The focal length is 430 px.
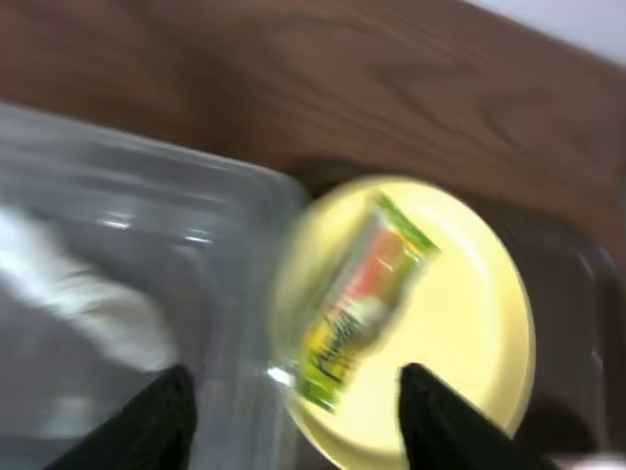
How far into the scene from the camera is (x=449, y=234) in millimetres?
295

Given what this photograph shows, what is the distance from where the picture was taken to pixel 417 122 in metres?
0.326

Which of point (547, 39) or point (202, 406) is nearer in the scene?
point (202, 406)

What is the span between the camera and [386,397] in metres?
0.266

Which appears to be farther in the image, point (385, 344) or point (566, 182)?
point (566, 182)

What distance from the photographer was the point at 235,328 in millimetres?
241

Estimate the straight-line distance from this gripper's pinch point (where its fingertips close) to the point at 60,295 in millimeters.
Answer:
147

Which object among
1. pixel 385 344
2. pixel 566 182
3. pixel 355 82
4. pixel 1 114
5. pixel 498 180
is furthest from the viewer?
pixel 566 182

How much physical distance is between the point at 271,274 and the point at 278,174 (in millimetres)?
68

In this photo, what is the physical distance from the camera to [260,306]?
0.805ft

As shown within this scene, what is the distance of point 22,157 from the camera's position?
0.710 ft

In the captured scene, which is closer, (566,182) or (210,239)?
(210,239)

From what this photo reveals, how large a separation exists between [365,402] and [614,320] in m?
0.241

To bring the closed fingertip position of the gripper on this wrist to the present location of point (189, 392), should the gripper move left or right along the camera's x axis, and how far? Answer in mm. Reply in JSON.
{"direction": "left", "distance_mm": 22}

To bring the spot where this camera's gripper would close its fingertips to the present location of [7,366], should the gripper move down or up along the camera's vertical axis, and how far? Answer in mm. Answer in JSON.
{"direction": "down", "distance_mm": 28}

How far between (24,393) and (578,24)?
50.4cm

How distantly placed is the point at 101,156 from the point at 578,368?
372mm

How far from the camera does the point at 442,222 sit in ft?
0.962

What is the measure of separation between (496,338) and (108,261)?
0.255m

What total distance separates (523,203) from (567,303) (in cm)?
8.7

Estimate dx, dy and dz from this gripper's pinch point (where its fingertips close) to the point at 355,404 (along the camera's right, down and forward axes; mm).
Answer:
(31, 69, 163)

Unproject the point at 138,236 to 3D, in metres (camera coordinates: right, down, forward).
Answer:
(-0.097, 0.001, 0.230)

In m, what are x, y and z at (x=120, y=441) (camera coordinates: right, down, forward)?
(-0.029, 0.031, 0.062)

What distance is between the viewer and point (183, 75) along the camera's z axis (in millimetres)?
263

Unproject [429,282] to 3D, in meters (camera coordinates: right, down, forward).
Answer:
(0.079, 0.032, 0.293)

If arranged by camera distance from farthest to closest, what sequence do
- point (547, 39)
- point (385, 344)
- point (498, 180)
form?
point (547, 39) > point (498, 180) > point (385, 344)

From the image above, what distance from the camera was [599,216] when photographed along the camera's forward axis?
38.1 centimetres
